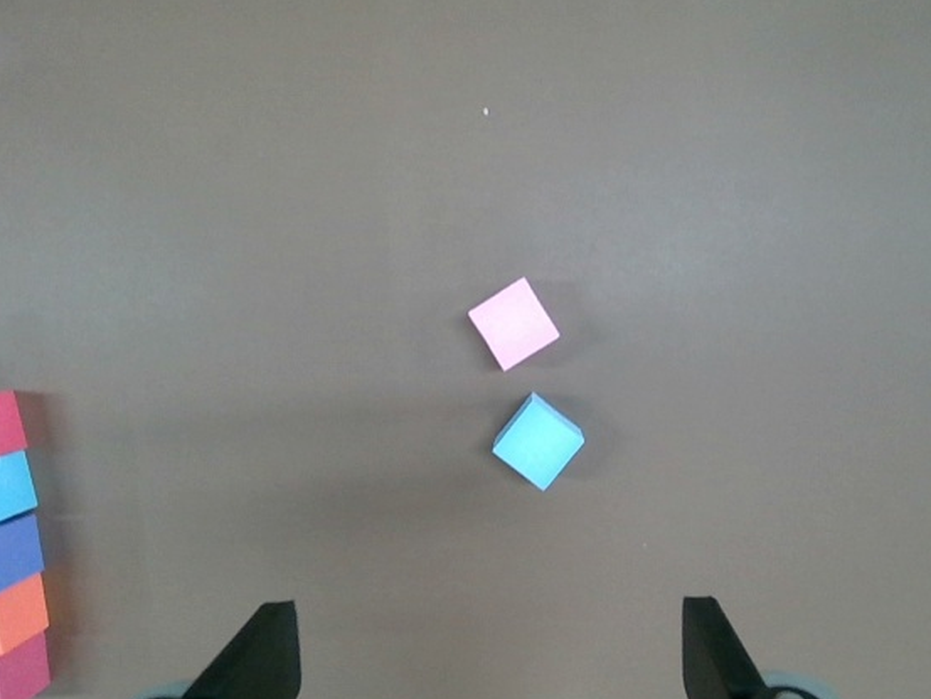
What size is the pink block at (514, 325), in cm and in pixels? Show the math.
True size ≈ 5.9 cm
Edge pixels: (496, 295), (531, 352)
Size in pixels = √((531 − 496)² + (352 − 295)²) = 67 px
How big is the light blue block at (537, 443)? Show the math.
True size ≈ 6.6 cm
Edge pixels: (515, 471), (561, 414)
Size in pixels = √((561 − 515)² + (471 − 414)²) = 73 px
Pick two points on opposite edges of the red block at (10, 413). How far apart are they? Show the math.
True size ≈ 6.1 cm
Edge pixels: (10, 391), (10, 453)
Size in pixels = 453 − 391 = 62 px
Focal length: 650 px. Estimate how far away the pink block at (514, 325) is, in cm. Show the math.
Distance from the camera = focal length × true size / size in pixels = 650 × 5.9 / 67 = 57.2 cm
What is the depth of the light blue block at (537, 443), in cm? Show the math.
Distance from the camera = focal length × true size / size in pixels = 650 × 6.6 / 73 = 58.8 cm
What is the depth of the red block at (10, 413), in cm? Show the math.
Distance from the camera = focal length × true size / size in pixels = 650 × 6.1 / 62 = 64.0 cm
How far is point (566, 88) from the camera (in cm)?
61.0
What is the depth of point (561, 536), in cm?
65.6
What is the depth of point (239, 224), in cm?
62.8
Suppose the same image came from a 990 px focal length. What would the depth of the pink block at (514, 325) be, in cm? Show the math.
Distance from the camera = focal length × true size / size in pixels = 990 × 5.9 / 67 = 87.2 cm
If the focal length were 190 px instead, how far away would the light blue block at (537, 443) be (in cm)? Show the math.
Distance from the camera = focal length × true size / size in pixels = 190 × 6.6 / 73 = 17.2 cm
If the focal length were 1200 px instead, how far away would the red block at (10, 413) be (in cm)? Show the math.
Distance from the camera = focal length × true size / size in pixels = 1200 × 6.1 / 62 = 118.1 cm
